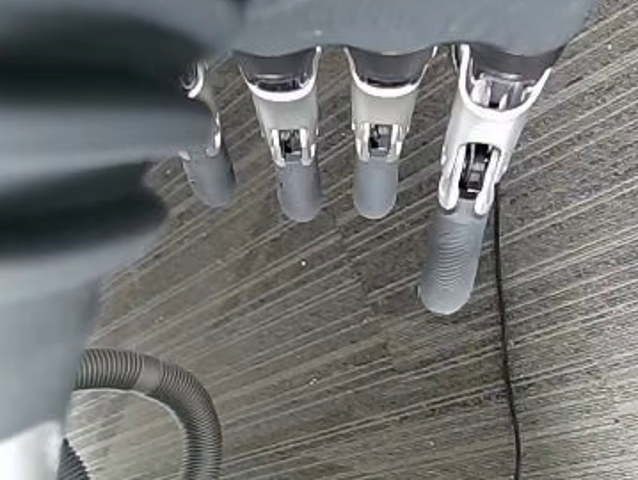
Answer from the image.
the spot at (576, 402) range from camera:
58.1 centimetres
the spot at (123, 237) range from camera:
6.4 centimetres
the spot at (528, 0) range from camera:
7.9 centimetres
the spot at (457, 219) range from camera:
14.2 centimetres
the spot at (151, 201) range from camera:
6.9 centimetres
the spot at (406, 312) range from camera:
66.5 centimetres
